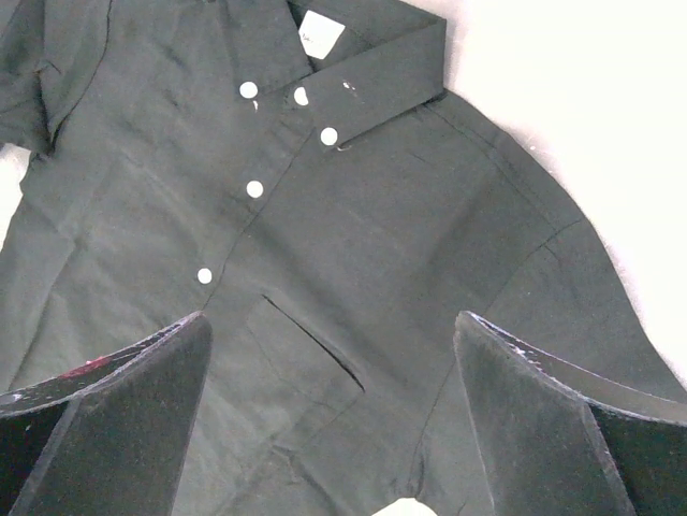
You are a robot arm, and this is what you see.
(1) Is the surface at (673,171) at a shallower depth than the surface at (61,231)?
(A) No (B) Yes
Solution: B
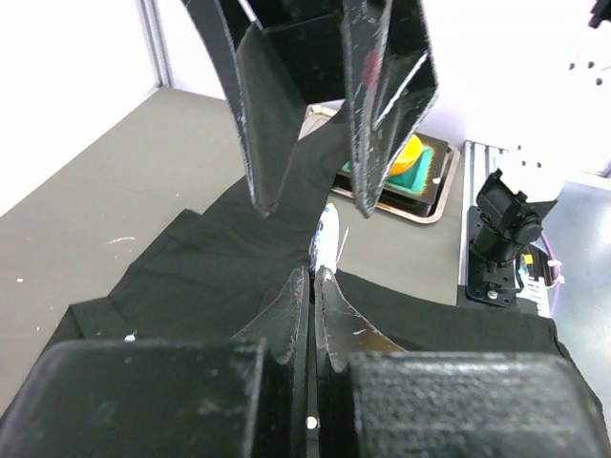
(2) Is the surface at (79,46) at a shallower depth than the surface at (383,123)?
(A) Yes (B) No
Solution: B
